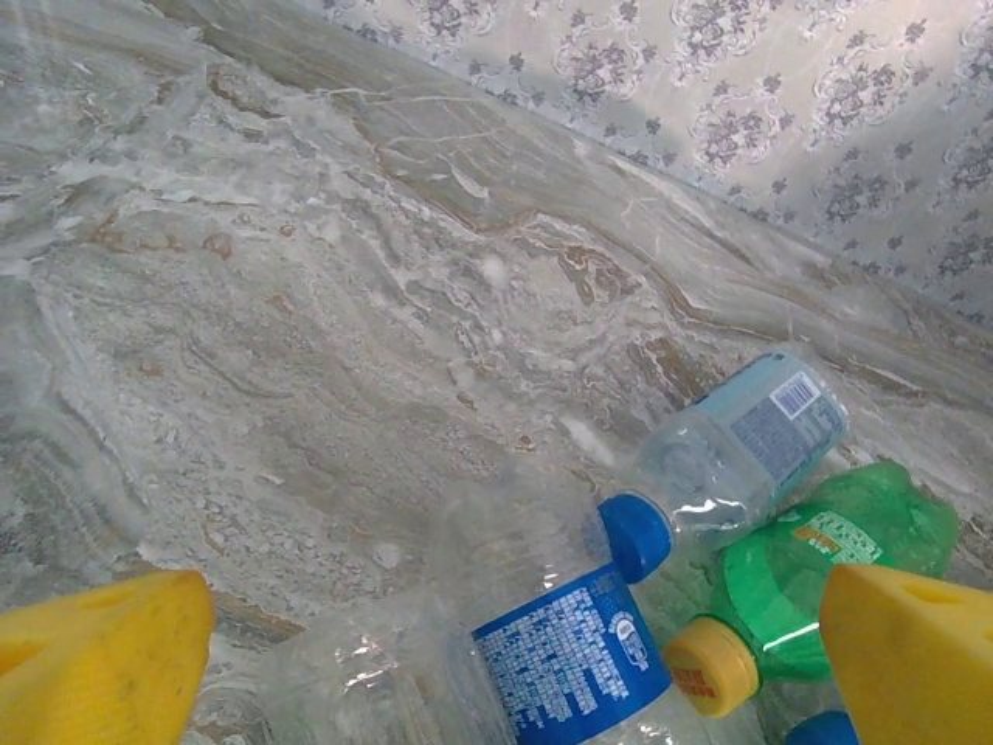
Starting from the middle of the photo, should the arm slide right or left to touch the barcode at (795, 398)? Right.
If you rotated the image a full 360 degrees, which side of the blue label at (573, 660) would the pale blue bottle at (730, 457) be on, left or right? Right.
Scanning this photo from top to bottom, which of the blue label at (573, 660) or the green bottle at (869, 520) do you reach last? The blue label.
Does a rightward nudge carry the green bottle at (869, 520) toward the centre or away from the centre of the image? Away from the centre.
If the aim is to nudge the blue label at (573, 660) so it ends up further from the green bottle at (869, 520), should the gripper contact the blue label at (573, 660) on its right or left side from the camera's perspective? Right.
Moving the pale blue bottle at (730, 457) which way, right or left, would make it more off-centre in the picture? Right.
